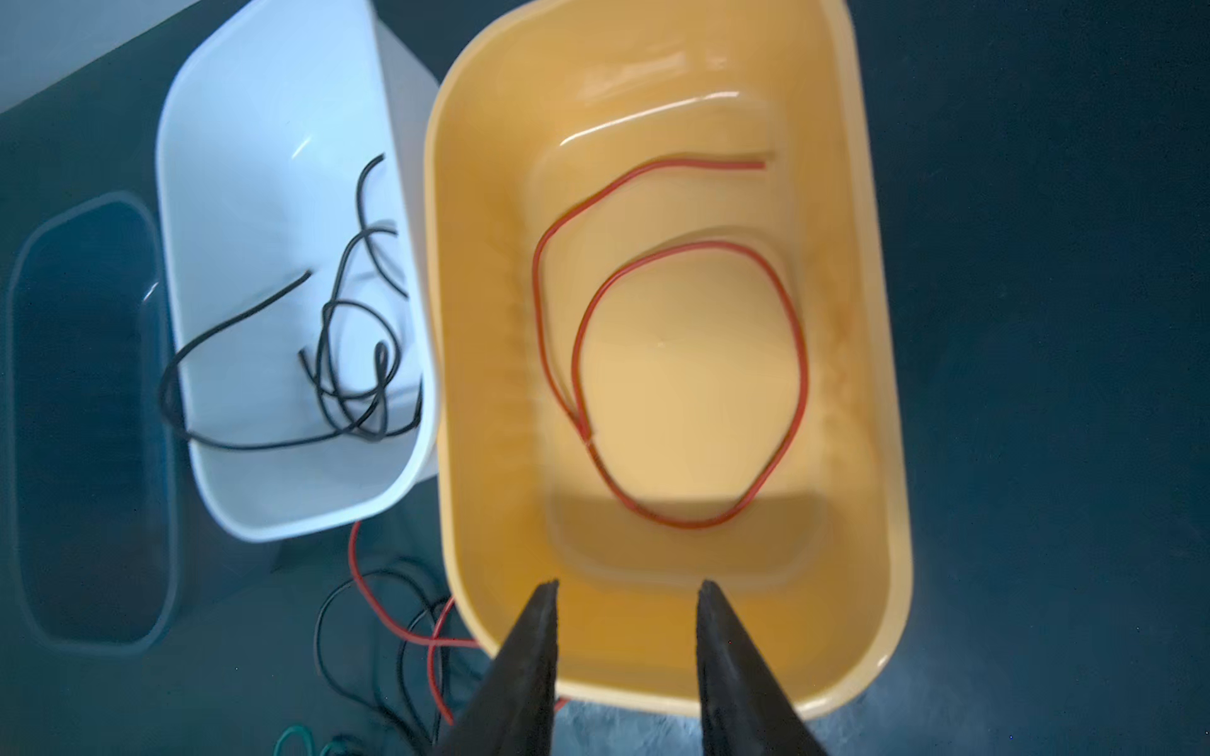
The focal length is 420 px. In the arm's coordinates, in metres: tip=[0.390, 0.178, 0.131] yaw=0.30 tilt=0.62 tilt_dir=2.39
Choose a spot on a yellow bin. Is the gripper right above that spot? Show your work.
Yellow bin: at (586, 87)
Where the gripper would land: (698, 494)
Offset right in the picture ≈ -0.044 m
Offset up in the picture ≈ 0.178 m
Picture right, in the arm's axes = (cos(yaw), sin(yaw)) = (cos(0.30), sin(0.30)) = (0.955, 0.296)
Picture up, in the arm's axes = (-sin(yaw), cos(yaw)) = (-0.296, 0.955)
Move = offset right * picture right + offset up * picture up = -0.044 * (0.955, 0.296) + 0.178 * (-0.296, 0.955) = (-0.095, 0.157) m
Goal = tip + move = (0.390, 0.178) + (-0.095, 0.157) = (0.295, 0.335) m
Distance to move = sqrt((-0.095)^2 + 0.157^2) = 0.184 m
Lined up (within 0.02 m)? 0.184 >= 0.02, so no
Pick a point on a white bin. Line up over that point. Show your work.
White bin: at (300, 92)
Where the gripper would land: (698, 494)
Offset right in the picture ≈ -0.228 m
Offset up in the picture ≈ 0.213 m
Picture right, in the arm's axes = (cos(yaw), sin(yaw)) = (cos(0.30), sin(0.30)) = (0.955, 0.296)
Picture up, in the arm's axes = (-sin(yaw), cos(yaw)) = (-0.296, 0.955)
Move = offset right * picture right + offset up * picture up = -0.228 * (0.955, 0.296) + 0.213 * (-0.296, 0.955) = (-0.281, 0.136) m
Goal = tip + move = (0.390, 0.178) + (-0.281, 0.136) = (0.109, 0.314) m
Distance to move = sqrt((-0.281)^2 + 0.136^2) = 0.312 m
Lined up to begin with (within 0.02 m)? 0.312 >= 0.02, so no
